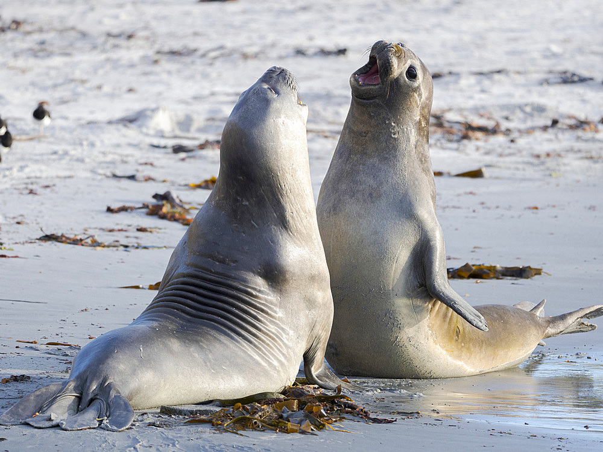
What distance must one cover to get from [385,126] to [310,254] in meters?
1.89

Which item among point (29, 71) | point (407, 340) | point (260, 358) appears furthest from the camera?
point (29, 71)

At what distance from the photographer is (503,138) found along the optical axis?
30.6 metres

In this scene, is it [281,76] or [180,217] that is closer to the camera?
[281,76]

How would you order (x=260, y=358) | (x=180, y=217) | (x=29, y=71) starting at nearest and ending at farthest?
1. (x=260, y=358)
2. (x=180, y=217)
3. (x=29, y=71)

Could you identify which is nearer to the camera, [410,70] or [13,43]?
[410,70]

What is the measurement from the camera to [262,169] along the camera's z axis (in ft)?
24.1

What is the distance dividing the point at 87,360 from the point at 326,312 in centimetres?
171

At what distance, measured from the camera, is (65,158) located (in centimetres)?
2511

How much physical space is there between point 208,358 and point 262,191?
105cm

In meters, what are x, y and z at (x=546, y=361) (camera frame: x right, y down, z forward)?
(1.49, 0.83, 9.90)

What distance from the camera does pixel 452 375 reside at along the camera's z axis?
358 inches

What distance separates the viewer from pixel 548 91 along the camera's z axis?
37.3 m

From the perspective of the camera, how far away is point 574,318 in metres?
10.1

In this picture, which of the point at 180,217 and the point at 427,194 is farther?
the point at 180,217

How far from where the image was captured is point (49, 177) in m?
21.7

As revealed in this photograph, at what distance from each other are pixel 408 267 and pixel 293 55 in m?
35.8

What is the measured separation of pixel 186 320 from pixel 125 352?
30.8 inches

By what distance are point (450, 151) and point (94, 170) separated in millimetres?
7942

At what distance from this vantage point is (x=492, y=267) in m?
13.1

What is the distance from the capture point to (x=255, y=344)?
701 cm

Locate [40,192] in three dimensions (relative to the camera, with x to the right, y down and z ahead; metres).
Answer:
(-3.08, -0.39, 19.11)

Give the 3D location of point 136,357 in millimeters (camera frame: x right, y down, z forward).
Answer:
(-622, 497, 6117)
